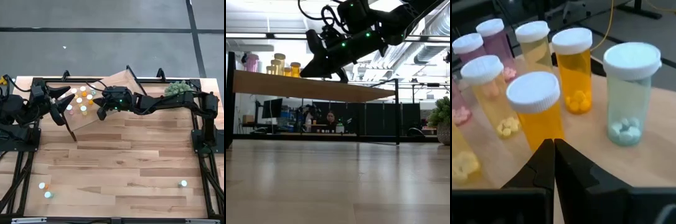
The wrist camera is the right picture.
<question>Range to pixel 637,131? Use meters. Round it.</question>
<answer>0.13 m</answer>
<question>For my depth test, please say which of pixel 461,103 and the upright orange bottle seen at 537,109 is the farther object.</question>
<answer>pixel 461,103</answer>
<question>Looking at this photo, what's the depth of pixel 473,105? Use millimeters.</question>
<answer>192 mm</answer>
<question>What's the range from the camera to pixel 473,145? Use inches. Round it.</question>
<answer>6 in</answer>
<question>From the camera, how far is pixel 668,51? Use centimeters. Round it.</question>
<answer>205 cm</answer>
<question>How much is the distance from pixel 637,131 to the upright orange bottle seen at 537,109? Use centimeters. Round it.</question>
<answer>7 cm</answer>
